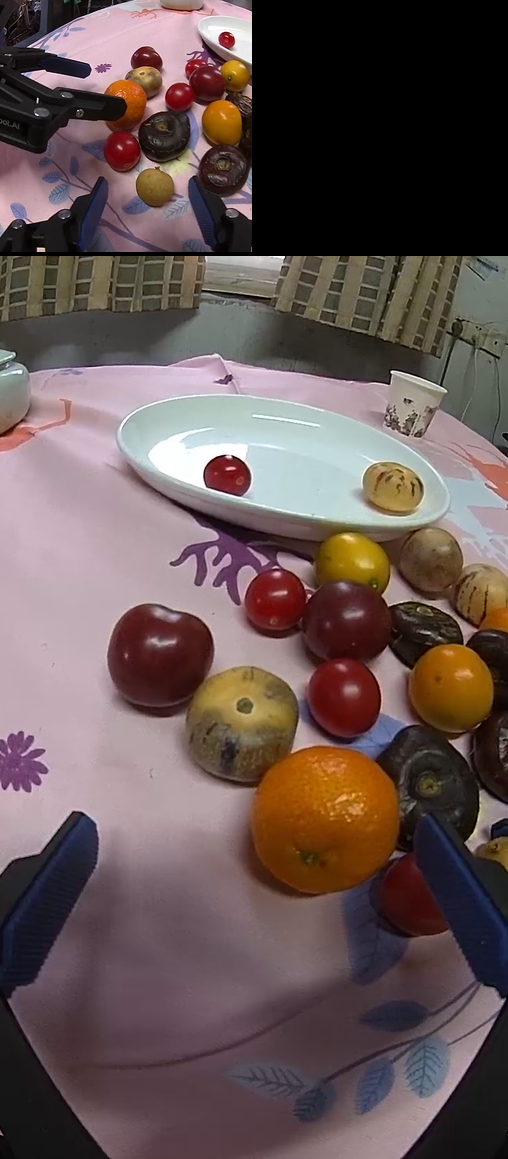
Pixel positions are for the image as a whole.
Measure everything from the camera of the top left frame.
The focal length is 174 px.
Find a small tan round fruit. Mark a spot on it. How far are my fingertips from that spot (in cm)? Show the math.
Where the fingertips would meet: pixel (150, 183), depth ≈ 12.9 cm
Small tan round fruit: pixel (154, 186), depth ≈ 11.4 cm
Ahead = object depth − fingertip depth = 11.4 − 12.9 = -1.5 cm
Right of the fingertips ≈ 0.3 cm
Down from the fingertips ≈ -0.2 cm
Straight-line distance = √(ahead² + right² + down²) = √((-1.5)² + 0.3² + (-0.2)²) = 1.5 cm
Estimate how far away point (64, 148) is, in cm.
15.8
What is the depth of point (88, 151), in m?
0.155
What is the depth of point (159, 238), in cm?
11.0
